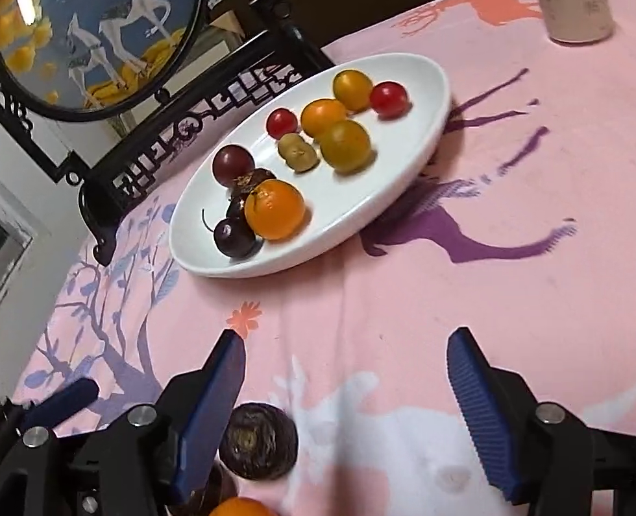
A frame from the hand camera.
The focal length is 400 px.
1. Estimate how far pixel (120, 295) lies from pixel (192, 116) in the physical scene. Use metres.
Best guess: 0.236 metres.
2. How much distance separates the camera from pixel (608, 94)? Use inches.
The camera is 7.7 inches from pixel (608, 94).
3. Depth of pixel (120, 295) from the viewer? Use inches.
Its depth is about 15.5 inches.
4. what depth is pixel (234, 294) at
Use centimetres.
Somewhere near 28.0 centimetres.
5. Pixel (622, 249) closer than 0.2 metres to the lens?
Yes
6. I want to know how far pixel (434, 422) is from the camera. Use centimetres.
Approximately 15.3 centimetres.
